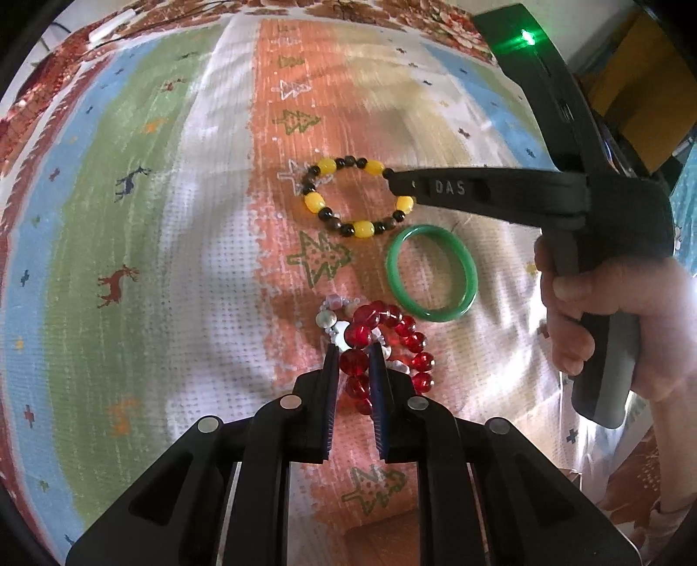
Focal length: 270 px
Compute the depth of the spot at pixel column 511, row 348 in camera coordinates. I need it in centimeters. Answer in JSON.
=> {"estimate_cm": 18.6}
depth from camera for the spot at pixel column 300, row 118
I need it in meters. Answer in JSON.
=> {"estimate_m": 0.205}
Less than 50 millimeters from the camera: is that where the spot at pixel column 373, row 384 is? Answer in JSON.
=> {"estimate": false}
